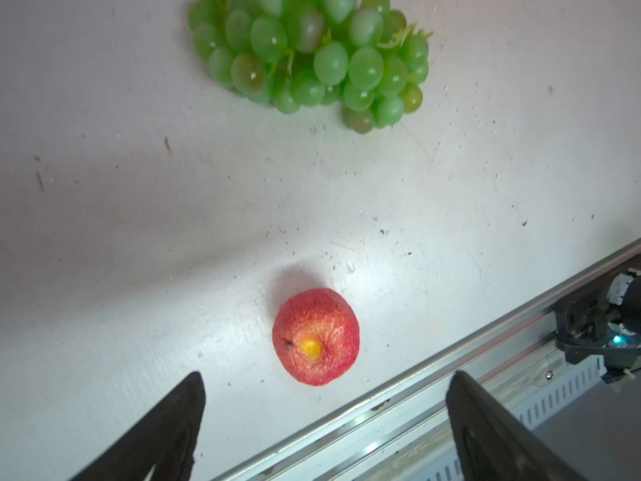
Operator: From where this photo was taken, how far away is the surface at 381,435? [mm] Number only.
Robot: 238
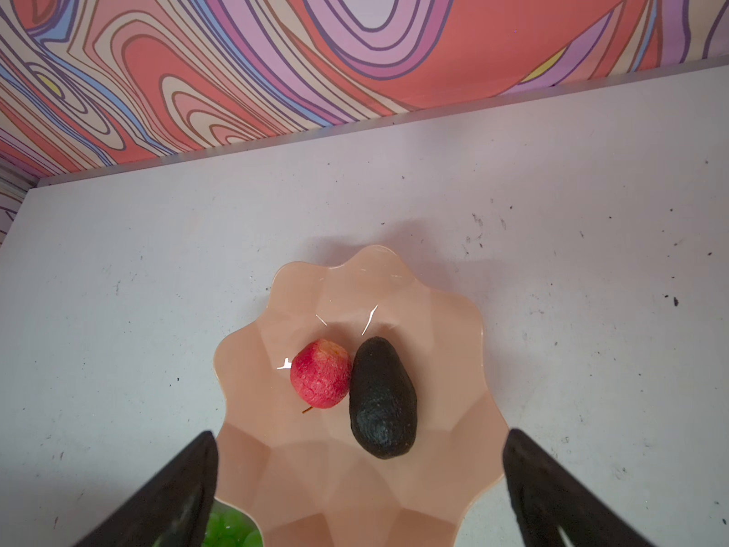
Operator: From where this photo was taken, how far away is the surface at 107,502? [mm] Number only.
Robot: 327
